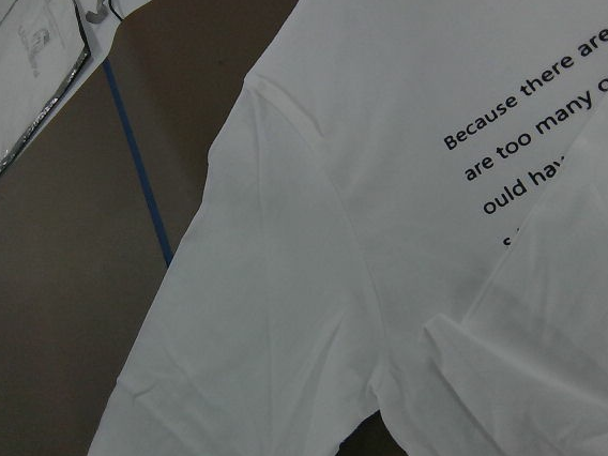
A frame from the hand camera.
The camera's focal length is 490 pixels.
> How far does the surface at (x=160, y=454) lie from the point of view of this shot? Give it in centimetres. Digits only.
39.5
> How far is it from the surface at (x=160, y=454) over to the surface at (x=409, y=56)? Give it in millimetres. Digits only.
350
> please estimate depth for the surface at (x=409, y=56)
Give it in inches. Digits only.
12.4
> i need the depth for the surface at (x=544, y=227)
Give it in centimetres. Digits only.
25.8
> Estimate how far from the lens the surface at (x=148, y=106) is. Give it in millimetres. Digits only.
460
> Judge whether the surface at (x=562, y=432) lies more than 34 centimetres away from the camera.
No.
